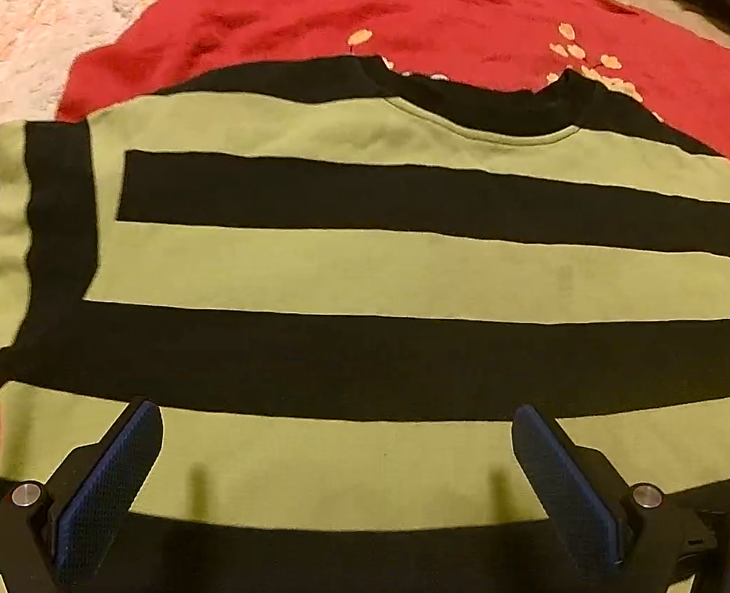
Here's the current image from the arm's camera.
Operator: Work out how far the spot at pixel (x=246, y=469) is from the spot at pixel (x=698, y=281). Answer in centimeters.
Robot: About 24 centimeters.
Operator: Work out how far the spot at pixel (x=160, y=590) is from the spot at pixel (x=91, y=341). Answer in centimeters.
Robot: About 10 centimeters.
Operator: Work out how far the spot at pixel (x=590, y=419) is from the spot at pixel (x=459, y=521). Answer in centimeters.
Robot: About 7 centimeters.
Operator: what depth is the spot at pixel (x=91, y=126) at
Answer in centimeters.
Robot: Close to 20 centimeters.
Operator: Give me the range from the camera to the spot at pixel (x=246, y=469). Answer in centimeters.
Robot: The camera is 14 centimeters from the spot at pixel (x=246, y=469).
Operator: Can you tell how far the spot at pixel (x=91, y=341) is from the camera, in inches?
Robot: 6 inches.
